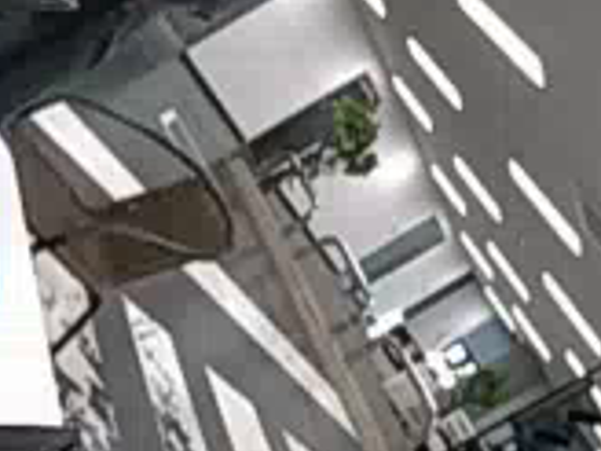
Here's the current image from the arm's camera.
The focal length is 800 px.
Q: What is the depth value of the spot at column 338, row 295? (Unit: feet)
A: ~25.3 ft
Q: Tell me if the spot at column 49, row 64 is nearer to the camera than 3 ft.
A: nope
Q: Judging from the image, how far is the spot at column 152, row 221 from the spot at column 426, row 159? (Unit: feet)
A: ~20.4 ft
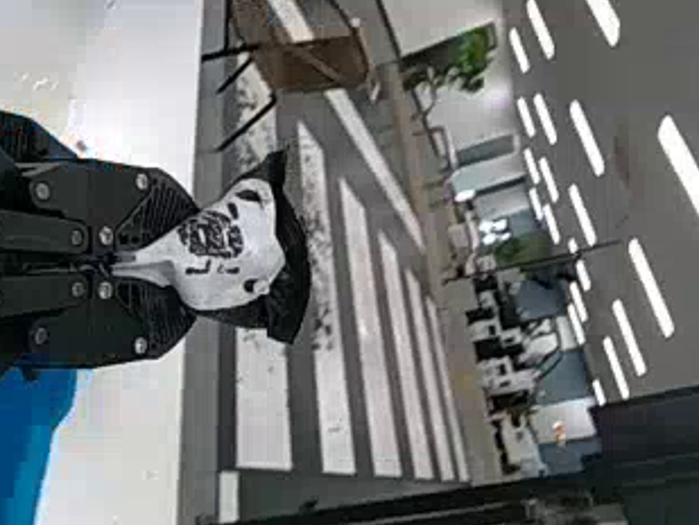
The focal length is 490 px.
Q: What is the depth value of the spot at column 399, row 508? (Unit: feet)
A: ~4.3 ft
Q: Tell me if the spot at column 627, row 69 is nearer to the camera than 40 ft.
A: yep
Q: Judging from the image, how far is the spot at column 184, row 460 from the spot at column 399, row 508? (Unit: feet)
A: ~2.2 ft
